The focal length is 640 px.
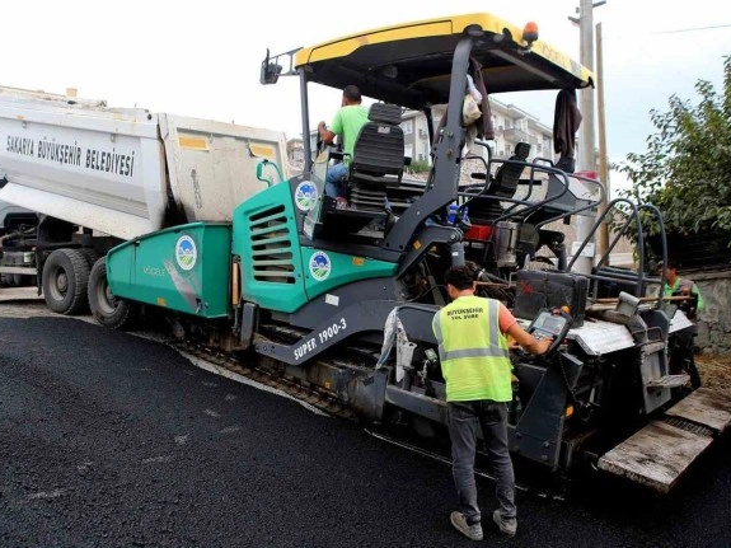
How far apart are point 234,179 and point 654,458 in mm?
4592

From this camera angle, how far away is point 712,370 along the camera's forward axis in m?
6.69

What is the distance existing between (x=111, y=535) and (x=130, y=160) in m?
4.43

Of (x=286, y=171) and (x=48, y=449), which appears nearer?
(x=48, y=449)

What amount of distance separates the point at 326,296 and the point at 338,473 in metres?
1.34

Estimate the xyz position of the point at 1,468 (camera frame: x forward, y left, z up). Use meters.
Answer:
(3.34, 1.97, -1.05)

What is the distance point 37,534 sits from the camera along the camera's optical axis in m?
2.78

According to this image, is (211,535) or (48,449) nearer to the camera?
(211,535)

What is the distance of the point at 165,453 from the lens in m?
3.76

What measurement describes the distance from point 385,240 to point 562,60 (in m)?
1.75

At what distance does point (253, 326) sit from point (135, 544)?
2.51 meters

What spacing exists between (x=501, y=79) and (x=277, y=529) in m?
3.50

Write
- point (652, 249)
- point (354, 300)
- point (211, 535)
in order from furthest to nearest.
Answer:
point (652, 249) > point (354, 300) > point (211, 535)

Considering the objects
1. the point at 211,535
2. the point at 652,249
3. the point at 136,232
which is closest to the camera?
the point at 211,535

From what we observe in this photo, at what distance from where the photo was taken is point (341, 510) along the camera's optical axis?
128 inches

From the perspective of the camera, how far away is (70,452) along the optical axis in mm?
3640

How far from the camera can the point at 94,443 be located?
3.80m

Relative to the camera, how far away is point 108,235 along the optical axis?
732 centimetres

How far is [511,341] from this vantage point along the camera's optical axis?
3.53 metres

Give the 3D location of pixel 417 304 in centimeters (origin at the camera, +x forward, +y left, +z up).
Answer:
(392, -32, -19)

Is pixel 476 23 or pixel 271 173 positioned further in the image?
pixel 271 173

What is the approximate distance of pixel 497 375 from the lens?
3.04m

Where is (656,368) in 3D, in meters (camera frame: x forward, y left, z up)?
(3.92, -1.74, -0.56)
